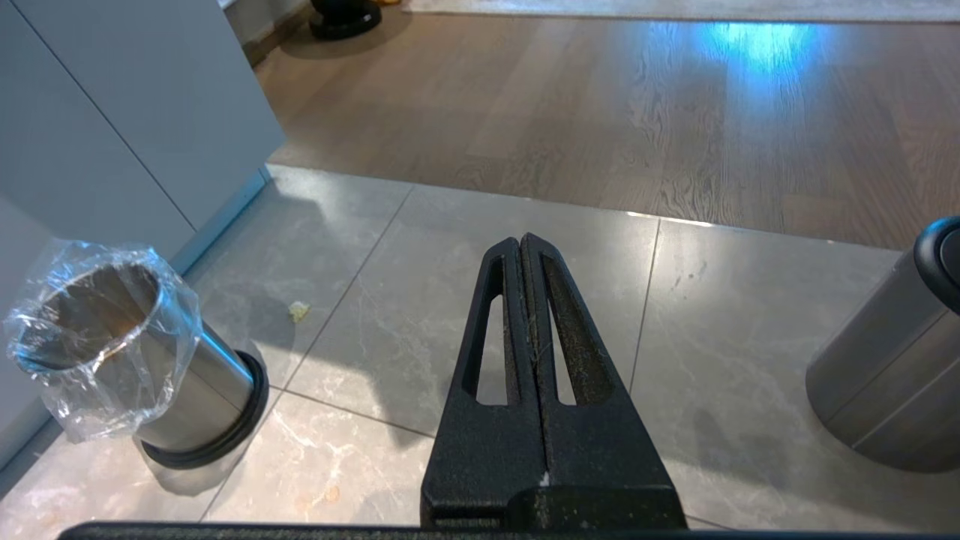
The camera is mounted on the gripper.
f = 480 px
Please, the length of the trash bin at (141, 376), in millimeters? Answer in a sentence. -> Along its longest axis, the trash bin at (141, 376) measures 382 mm.
